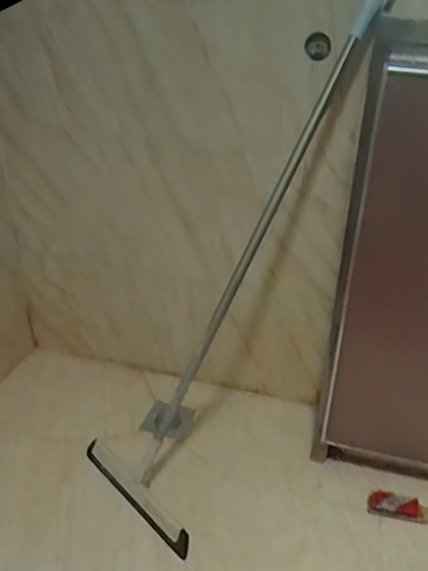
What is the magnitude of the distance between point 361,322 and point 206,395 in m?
0.479

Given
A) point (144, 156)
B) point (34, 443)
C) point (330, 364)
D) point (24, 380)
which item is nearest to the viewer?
point (330, 364)

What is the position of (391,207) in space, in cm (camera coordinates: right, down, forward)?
(27.5, -12.0, 84.2)

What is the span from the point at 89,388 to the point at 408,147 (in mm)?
863

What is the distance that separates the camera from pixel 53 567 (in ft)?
3.156

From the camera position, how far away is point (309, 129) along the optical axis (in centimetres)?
88.8

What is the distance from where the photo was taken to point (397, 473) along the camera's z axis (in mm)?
1044

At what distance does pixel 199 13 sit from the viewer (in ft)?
3.012

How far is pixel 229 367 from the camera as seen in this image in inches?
48.93

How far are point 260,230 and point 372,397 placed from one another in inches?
14.63

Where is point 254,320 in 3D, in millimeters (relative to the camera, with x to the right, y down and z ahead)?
(85, 73, 1159)

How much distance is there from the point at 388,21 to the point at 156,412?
865 mm

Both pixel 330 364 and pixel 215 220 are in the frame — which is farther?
pixel 215 220

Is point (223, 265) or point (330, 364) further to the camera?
point (223, 265)

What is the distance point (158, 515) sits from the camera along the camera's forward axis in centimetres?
95.4

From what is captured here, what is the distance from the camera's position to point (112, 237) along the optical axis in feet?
3.918

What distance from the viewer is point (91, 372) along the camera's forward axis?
1.324m

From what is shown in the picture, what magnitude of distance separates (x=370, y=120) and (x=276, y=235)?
1.103 ft

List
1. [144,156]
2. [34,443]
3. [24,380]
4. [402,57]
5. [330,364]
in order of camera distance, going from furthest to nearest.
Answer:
[24,380]
[34,443]
[144,156]
[330,364]
[402,57]

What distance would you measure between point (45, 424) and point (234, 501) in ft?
1.503

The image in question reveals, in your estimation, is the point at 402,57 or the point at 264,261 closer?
the point at 402,57

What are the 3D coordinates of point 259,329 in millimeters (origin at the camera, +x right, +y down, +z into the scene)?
(98, 93, 1169)

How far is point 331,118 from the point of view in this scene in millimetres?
940
